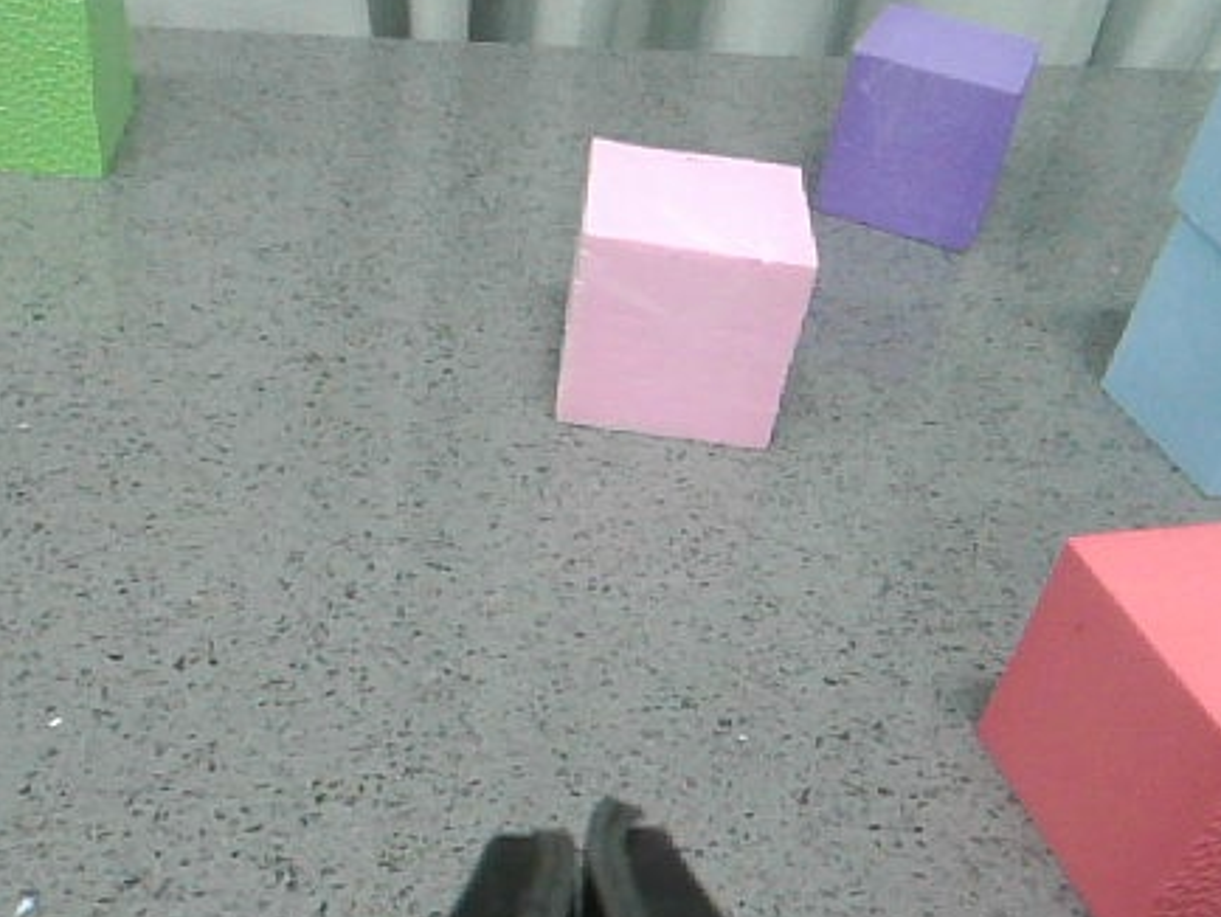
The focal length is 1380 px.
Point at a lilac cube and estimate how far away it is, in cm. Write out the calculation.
Pixel: (932, 88)
Opposite edges: (842, 101), (1006, 149)
Span in the image = sqrt((1006 - 842)**2 + (149 - 101)**2) = 171 px
Physical span ~ 6.0 cm
Depth = focal length * physical span / span in the image = 1380 * 6.0 / 171 = 48.4 cm
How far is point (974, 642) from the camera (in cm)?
34.7
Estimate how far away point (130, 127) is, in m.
0.50
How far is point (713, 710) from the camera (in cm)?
31.7
